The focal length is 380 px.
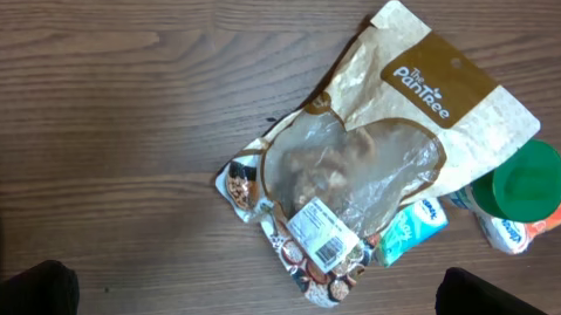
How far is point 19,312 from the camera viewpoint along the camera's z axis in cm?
7.3

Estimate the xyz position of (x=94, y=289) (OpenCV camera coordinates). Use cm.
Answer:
(-15.9, 11.3, 31.4)

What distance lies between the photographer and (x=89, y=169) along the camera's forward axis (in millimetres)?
309

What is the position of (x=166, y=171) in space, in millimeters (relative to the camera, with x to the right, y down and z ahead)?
(-98, 12, 323)

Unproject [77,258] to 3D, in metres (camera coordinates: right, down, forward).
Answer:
(-0.171, 0.085, 0.310)

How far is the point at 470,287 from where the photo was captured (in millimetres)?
86

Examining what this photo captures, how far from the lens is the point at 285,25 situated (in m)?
0.340

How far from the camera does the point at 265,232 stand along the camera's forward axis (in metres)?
0.319

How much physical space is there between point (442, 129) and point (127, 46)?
262mm

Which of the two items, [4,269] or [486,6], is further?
[486,6]

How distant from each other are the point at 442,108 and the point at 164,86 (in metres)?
0.225

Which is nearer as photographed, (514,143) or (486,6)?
(514,143)

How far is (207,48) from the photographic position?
0.326m

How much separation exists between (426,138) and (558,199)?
4.52 inches

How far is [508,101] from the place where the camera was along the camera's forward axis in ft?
0.990

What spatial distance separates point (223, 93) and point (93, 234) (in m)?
0.164

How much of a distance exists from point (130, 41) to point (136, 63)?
1.9cm

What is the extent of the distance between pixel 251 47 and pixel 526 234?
0.307m

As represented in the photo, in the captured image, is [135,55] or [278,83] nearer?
[135,55]

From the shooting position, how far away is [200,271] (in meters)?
0.333

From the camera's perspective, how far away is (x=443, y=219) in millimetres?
351
